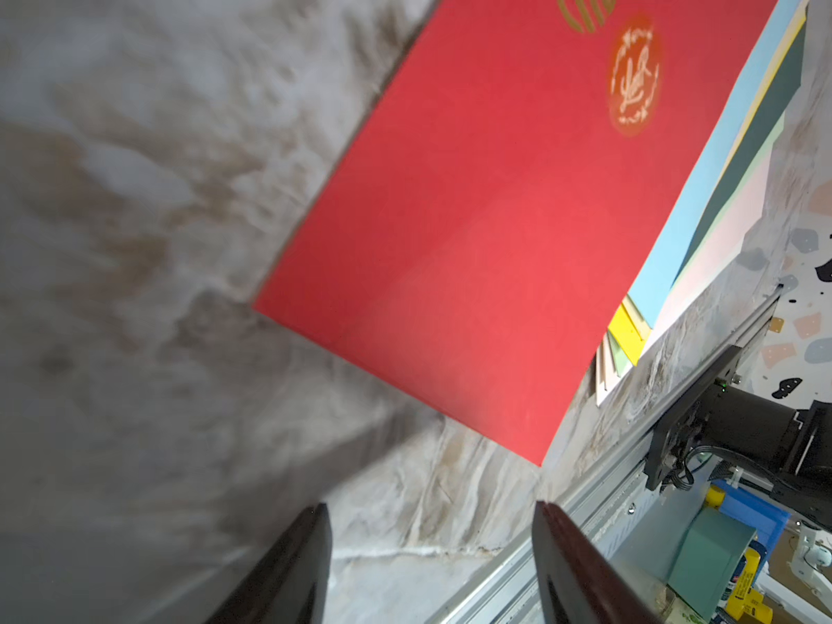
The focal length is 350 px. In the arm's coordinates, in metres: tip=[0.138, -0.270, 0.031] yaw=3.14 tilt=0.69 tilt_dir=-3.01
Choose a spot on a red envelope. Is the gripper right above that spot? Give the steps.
Red envelope: pixel (460, 263)
Going straight down, the gripper lands at: (392, 478)
Error right in the image ~ 0.021 m
Error up in the image ~ 0.062 m
Image right, in the arm's axes = (cos(yaw), sin(yaw)) = (cos(3.14), sin(3.14)) = (-1.000, 0.002)
Image up, in the arm's axes = (-sin(yaw), cos(yaw)) = (-0.002, -1.000)
Move = error right * image right + error up * image up = 0.021 * (-1.000, 0.002) + 0.062 * (-0.002, -1.000) = (-0.021, -0.062) m
Goal = tip + move = (0.138, -0.270) + (-0.021, -0.062) = (0.117, -0.332) m
Length of the move = sqrt((-0.021)**2 + (-0.062)**2) = 0.065 m
Lined up (within 0.02 m)? 0.065 >= 0.02, so no
